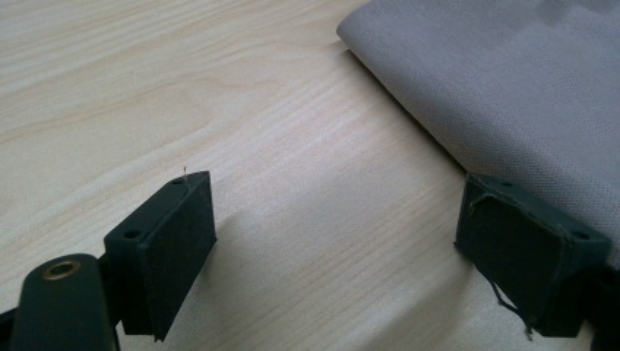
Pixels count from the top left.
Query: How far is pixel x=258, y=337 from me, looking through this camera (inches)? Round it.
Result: 3 in
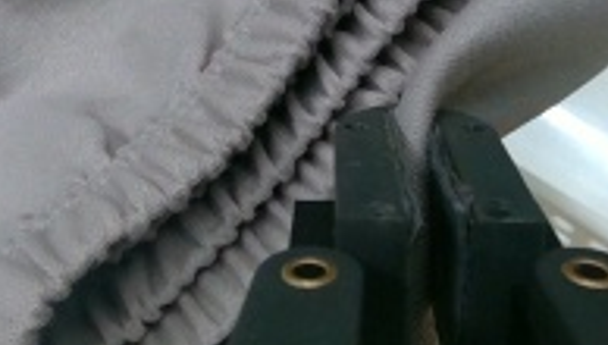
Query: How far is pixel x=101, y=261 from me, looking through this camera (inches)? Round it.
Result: 5 in
